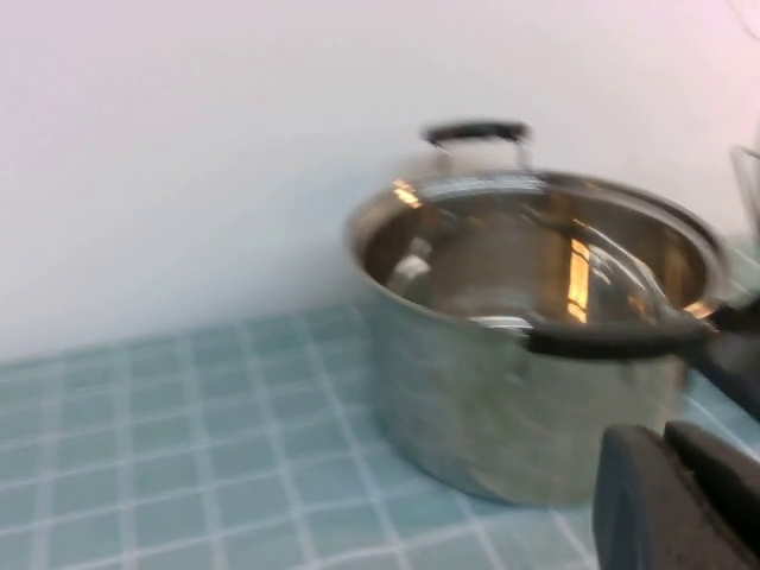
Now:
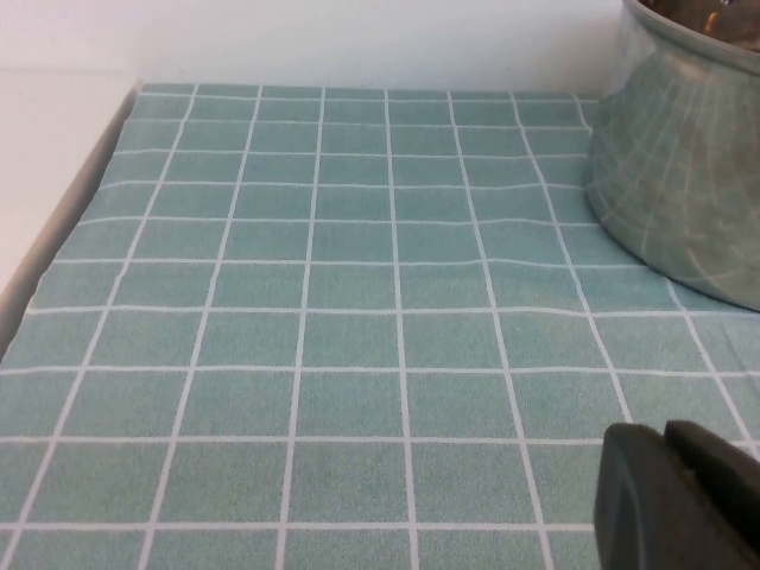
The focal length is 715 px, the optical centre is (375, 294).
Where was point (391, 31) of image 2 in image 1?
[177, 286]
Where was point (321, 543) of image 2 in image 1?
out of view
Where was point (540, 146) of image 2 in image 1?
[332, 369]
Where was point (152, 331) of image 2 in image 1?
out of view
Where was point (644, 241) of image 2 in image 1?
[430, 461]
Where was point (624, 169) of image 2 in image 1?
[399, 404]
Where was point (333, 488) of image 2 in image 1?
out of view
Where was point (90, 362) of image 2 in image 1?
out of view
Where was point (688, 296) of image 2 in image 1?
[476, 503]
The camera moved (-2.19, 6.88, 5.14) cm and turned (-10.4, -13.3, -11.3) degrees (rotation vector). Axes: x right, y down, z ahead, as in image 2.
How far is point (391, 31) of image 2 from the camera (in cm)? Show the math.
Match in image 1: (177, 286)
Lens distortion: small
Corrected for the turn = (177, 286) rotated by (10.4, 13.3, 11.3) degrees = (363, 135)
Parallax in y = 135 - 31 = 104 px
Pixels from centre = 135 - 294 = -159 px
Depth = (focal length × move down - pixels from centre × move ahead) / parallax = (715 × 6.88 - (-159) × 5.14) / 104 = (4919.2 - (-817.26)) / 104 = 5736.46 / 104 = 55.2 cm
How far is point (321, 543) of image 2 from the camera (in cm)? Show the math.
Match in image 1: out of view, so can't triangulate
Estimated depth ≈ 27.1 cm
